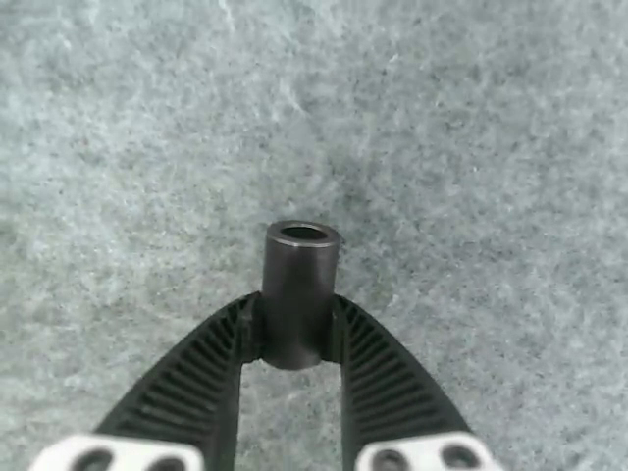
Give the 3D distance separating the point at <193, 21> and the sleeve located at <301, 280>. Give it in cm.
approximately 8.3 centimetres
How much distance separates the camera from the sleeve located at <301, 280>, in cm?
approximately 11.3 centimetres
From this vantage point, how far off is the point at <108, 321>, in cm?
approximately 13.9 centimetres
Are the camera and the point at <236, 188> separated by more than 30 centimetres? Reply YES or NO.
NO
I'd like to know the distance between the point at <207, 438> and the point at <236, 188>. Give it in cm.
approximately 7.6 centimetres
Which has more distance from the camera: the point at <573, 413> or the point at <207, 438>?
the point at <573, 413>
